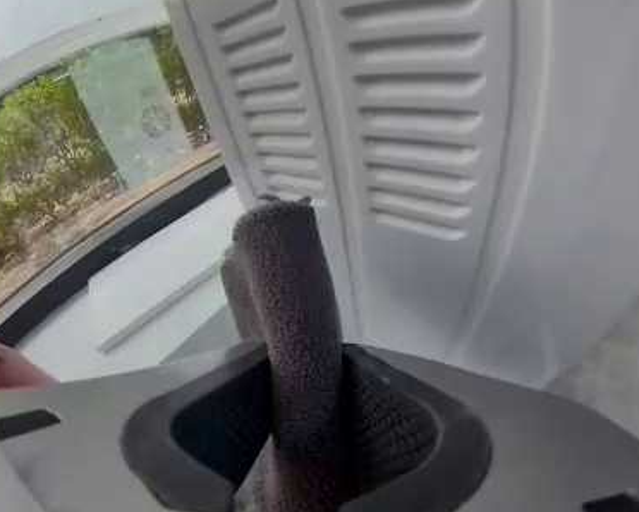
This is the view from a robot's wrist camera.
Query: Find the depth of pixel (91, 272).
[A] 85.4 centimeters
[B] 41.9 centimeters
[C] 20.5 centimeters
Result: [B]
Query: Could you figure out which of pixel (122, 21) and pixel (203, 387) is farther away?
[A] pixel (122, 21)
[B] pixel (203, 387)
Result: [A]
Query: How much distance separates the camera from pixel (301, 272)?
[A] 9.4 centimeters
[B] 26.5 centimeters
[C] 15.8 centimeters
[D] 44.6 centimeters
Result: [A]
